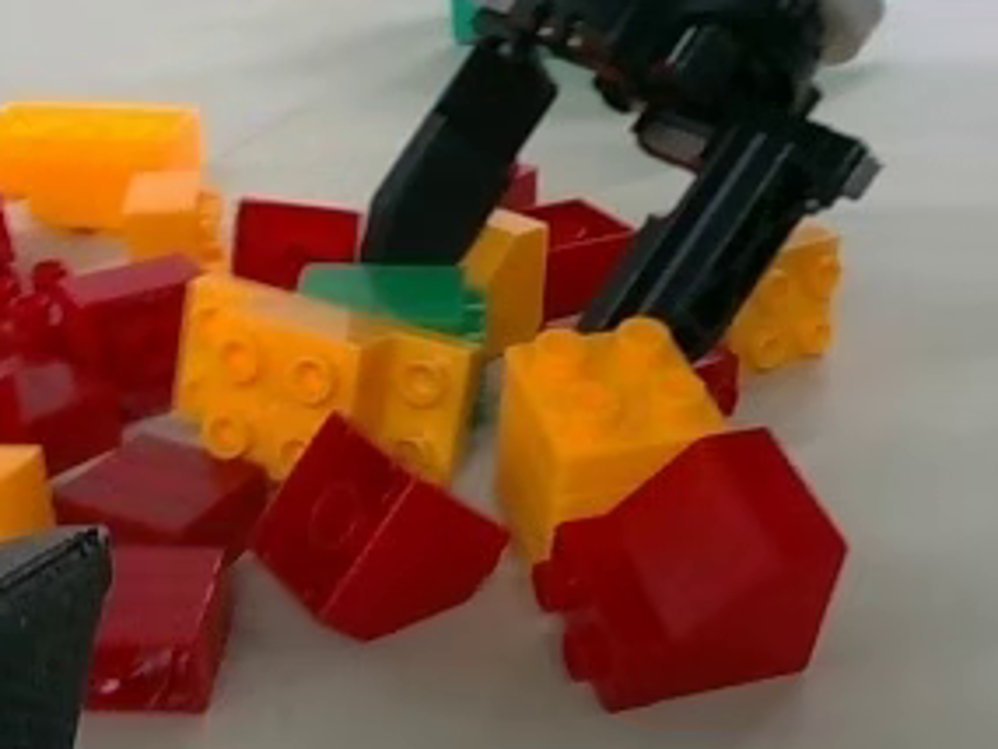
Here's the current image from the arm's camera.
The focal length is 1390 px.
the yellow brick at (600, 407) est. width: 42mm
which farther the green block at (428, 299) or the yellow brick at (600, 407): the green block
